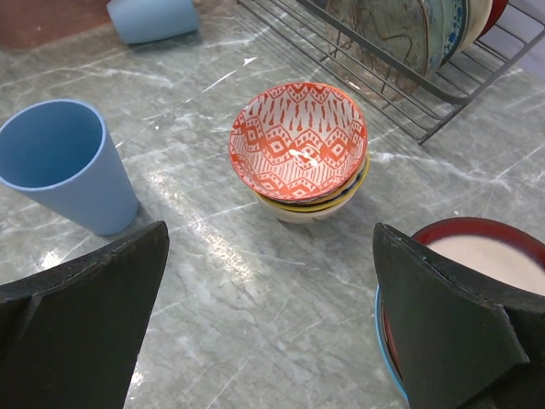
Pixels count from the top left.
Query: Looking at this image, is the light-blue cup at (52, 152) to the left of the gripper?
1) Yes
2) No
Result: 1)
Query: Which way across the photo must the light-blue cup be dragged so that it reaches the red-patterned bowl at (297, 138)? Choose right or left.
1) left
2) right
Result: 2)
